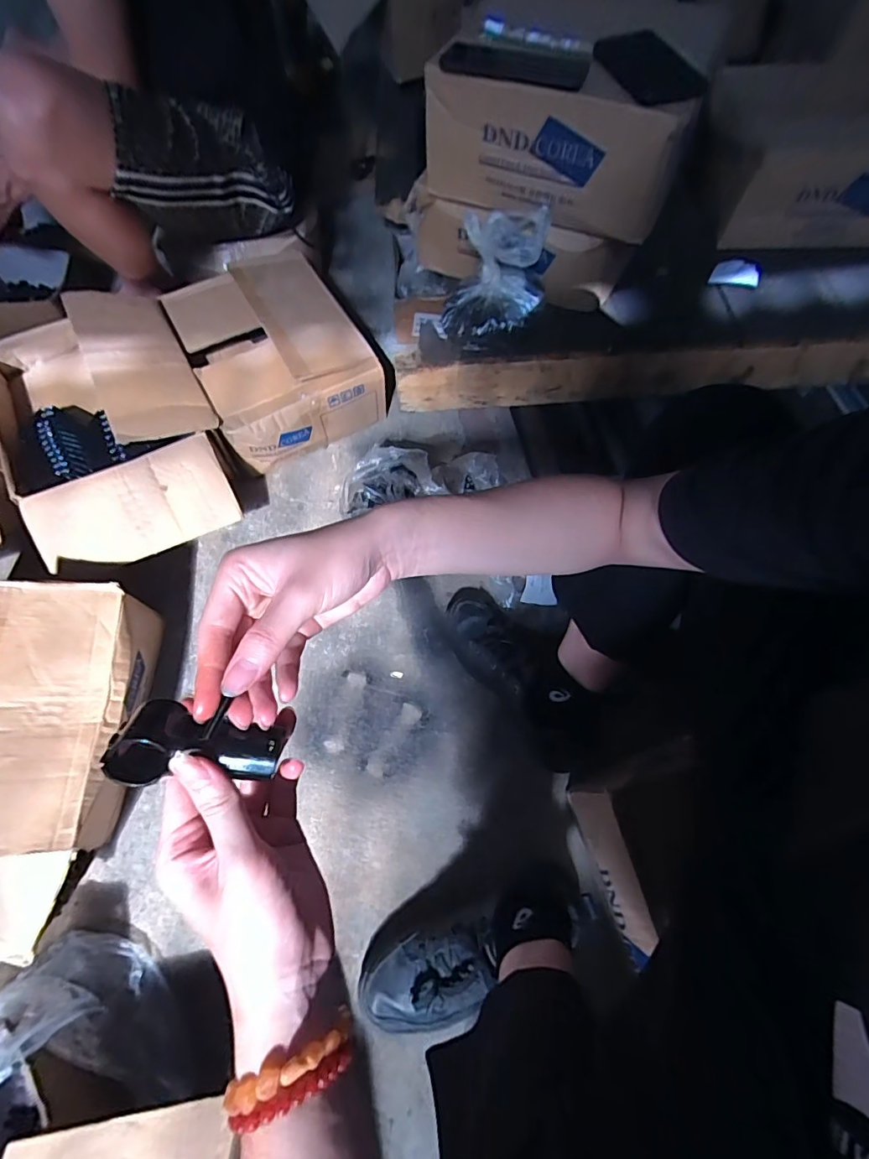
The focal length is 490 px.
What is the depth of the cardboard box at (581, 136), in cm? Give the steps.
Edges: (424, 101), (702, 101)
Actual size ~ 37.7 cm
Size in the image = 702 - 424 = 278 px
Depth = focal length * actual size / size in the image = 490 * 37.7 / 278 = 66.4 cm
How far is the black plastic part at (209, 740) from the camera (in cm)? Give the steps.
Edges: (109, 743), (287, 743)
Actual size ~ 9.4 cm
Size in the image = 287 - 109 = 178 px
Depth = focal length * actual size / size in the image = 490 * 9.4 / 178 = 25.9 cm
